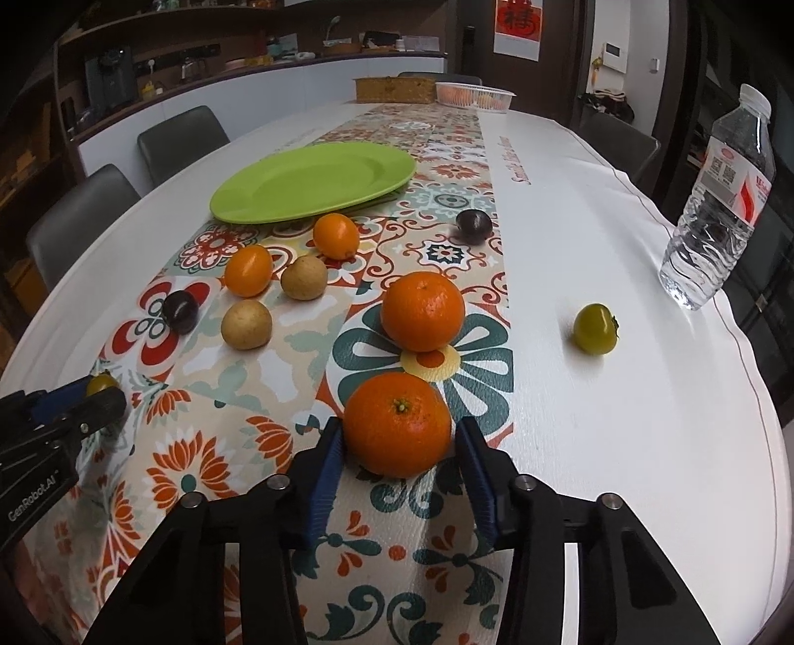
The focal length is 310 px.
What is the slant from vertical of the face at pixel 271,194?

89 degrees

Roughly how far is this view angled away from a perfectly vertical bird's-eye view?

42 degrees

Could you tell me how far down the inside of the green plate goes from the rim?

1.6 cm

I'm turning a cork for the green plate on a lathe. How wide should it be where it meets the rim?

19.8 cm

